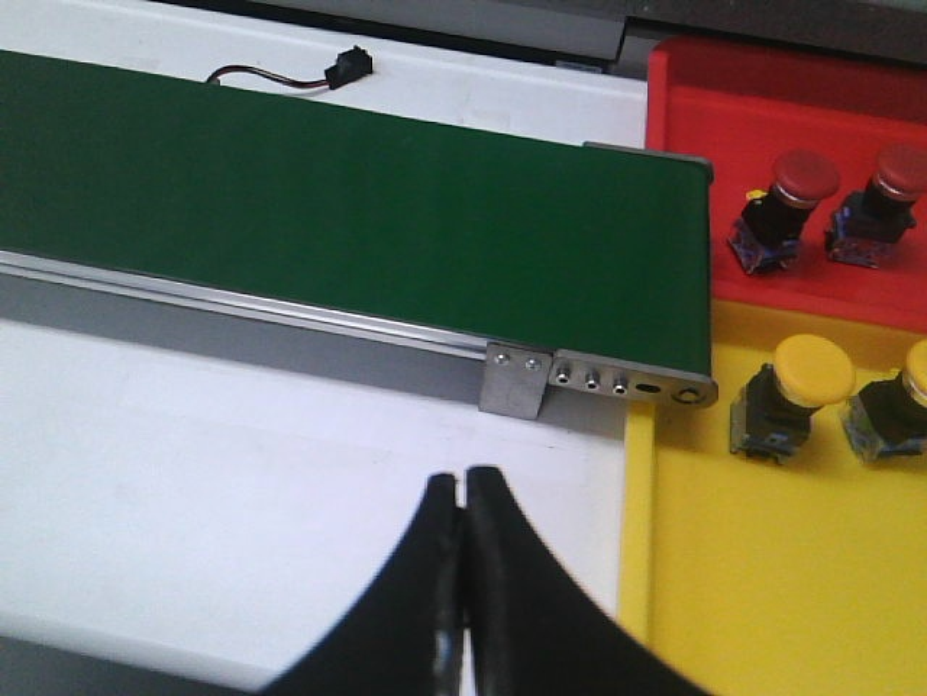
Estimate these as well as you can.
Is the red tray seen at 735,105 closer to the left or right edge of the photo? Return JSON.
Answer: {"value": "right"}
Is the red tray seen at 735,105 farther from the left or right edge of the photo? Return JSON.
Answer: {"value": "left"}
